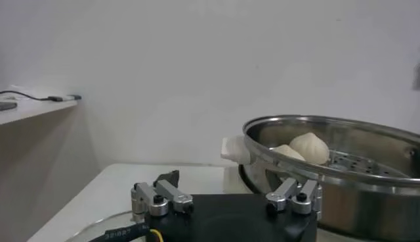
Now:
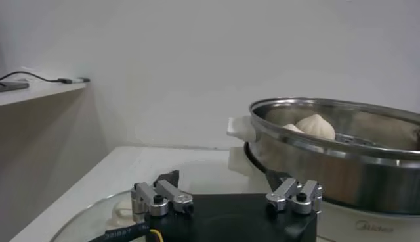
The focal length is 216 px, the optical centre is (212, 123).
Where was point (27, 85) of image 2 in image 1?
[15, 104]
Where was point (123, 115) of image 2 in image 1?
[115, 132]
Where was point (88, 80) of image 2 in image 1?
[80, 97]
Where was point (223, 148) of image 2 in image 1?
[218, 165]
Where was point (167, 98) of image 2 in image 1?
[160, 114]
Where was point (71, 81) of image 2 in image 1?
[61, 99]
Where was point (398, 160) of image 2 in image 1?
[393, 187]
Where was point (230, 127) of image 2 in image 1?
[223, 149]
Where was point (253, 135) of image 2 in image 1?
[247, 157]
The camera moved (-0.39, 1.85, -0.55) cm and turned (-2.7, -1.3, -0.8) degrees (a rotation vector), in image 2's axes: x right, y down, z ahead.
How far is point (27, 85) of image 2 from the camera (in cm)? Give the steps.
Same point in image 1: (15, 104)
Lens distortion: small
With the camera's turn undone = (15, 104) rotated by (2.7, 1.3, 0.8) degrees = (23, 91)
Disparity in y = 91 - 85 = 6 px, too small to triangulate
Depth: about 52.9 cm
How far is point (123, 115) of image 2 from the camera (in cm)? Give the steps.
Same point in image 1: (115, 132)
Lens distortion: small
With the camera's turn undone = (115, 132) rotated by (2.7, 1.3, 0.8) degrees = (121, 120)
Disparity in y = 120 - 115 = 5 px, too small to triangulate
Depth: about 71.1 cm
